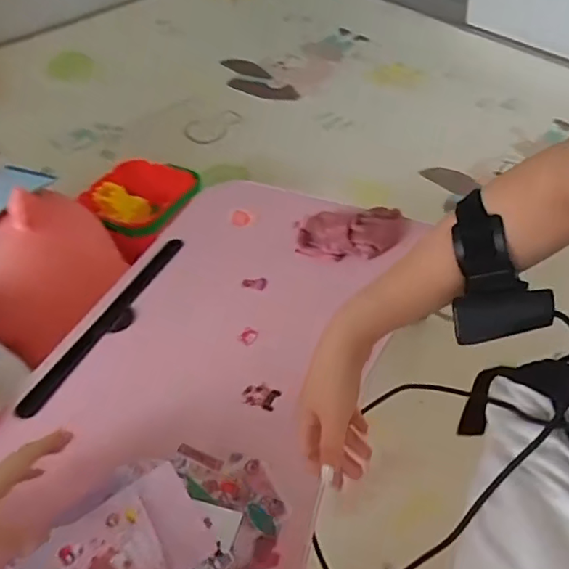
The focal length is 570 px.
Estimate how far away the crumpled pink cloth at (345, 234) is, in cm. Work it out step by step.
Opposite edges: (296, 239), (407, 229)
True span ≈ 14.6 cm
Span in the image = √((407 − 296)² + (239 − 229)²) = 111 px
Distance from the camera = focal length × true span / span in the image = 570 × 14.6 / 111 = 75.0 cm
